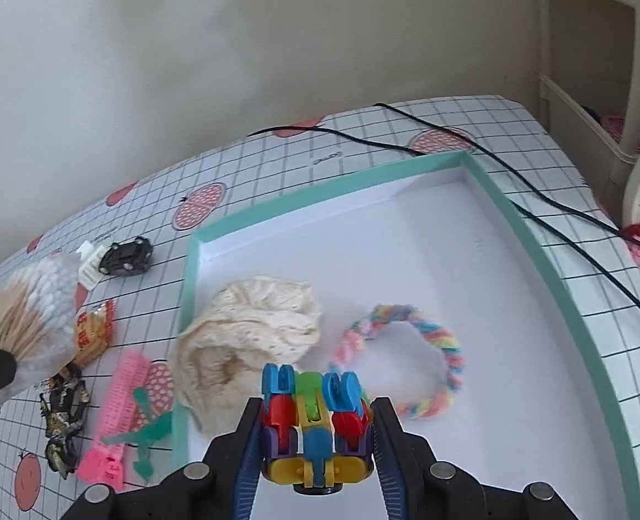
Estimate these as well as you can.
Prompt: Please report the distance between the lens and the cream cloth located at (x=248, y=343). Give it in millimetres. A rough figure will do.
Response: Approx. 161 mm

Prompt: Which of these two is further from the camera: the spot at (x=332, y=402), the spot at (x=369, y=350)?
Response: The spot at (x=369, y=350)

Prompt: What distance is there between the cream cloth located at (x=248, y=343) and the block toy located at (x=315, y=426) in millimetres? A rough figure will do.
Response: Approx. 81 mm

